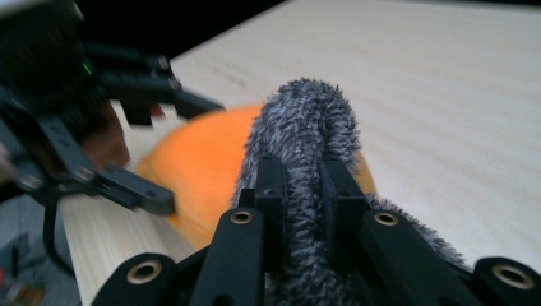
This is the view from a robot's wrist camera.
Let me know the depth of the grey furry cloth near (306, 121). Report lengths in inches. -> The depth is 4.1 in.
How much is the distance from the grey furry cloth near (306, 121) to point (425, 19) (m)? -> Roughly 0.420 m.
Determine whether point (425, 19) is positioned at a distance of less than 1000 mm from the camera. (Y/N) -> Y
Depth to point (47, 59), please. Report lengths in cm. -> I'd say 16.5 cm.
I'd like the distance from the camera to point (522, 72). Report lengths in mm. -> Depth: 285 mm.
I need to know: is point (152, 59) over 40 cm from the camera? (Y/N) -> N
